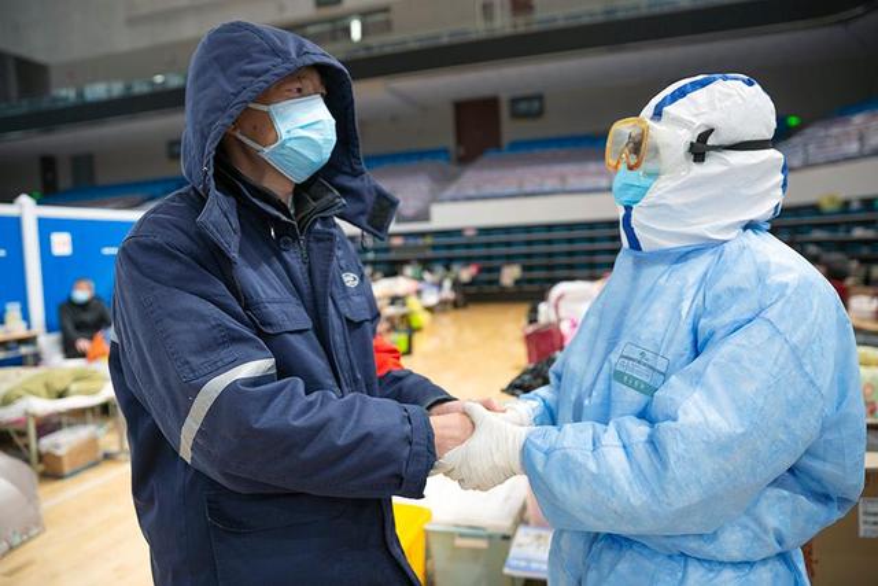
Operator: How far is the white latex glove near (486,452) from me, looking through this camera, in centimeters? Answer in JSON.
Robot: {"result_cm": 139.1}
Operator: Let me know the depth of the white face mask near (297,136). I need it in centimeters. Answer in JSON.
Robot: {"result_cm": 154.0}
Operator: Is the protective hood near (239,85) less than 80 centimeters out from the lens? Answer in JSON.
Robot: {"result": false}
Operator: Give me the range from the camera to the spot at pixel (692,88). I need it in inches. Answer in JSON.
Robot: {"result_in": 53.8}
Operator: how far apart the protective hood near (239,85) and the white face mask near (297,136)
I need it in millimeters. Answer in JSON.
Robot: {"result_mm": 181}
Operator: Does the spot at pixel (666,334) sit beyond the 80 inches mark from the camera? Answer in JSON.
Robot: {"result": false}
